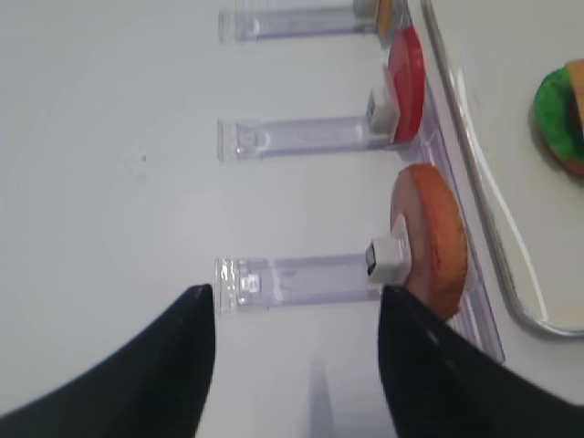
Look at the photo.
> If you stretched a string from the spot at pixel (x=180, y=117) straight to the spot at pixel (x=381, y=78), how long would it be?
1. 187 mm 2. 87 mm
1
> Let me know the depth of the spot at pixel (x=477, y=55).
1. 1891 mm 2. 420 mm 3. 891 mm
2
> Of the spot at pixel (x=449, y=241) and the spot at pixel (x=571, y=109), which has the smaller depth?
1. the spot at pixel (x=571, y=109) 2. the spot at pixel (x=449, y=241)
2
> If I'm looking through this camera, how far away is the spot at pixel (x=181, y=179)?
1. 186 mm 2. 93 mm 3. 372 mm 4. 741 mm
3
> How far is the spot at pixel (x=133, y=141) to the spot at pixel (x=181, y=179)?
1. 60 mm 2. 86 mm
1
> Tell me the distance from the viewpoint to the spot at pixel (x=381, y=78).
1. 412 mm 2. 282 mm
1
